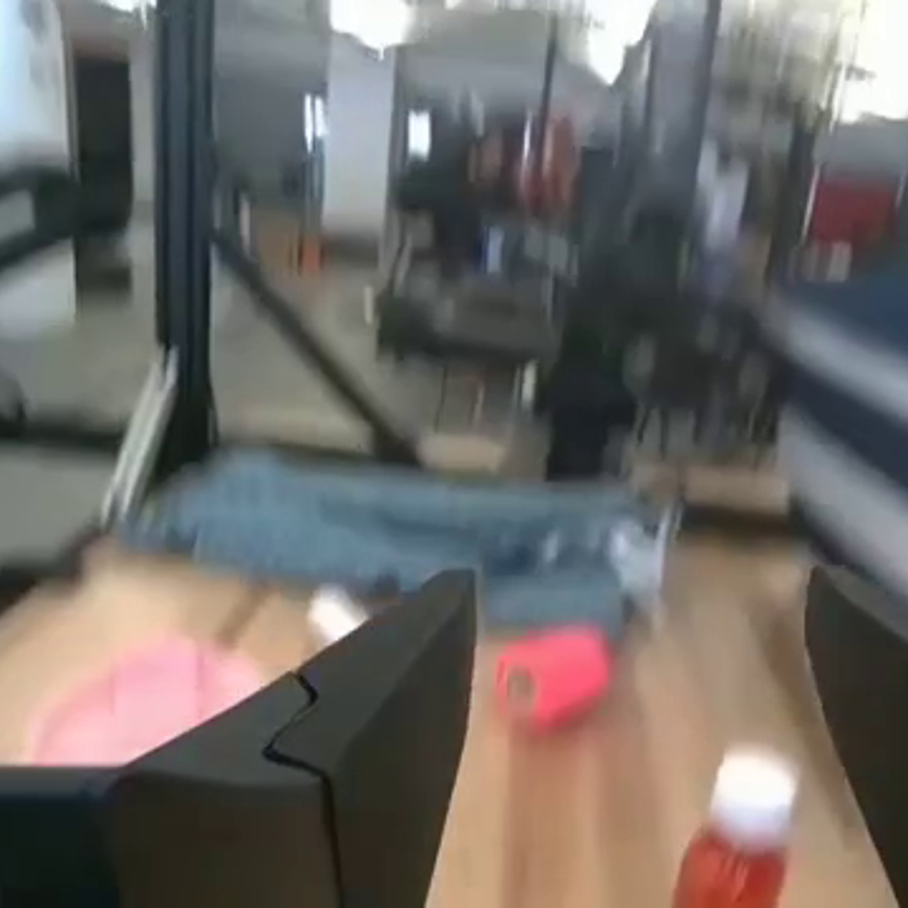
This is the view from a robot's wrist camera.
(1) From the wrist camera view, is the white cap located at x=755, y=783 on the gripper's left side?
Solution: No
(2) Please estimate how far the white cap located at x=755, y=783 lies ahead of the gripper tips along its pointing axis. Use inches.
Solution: 6 inches
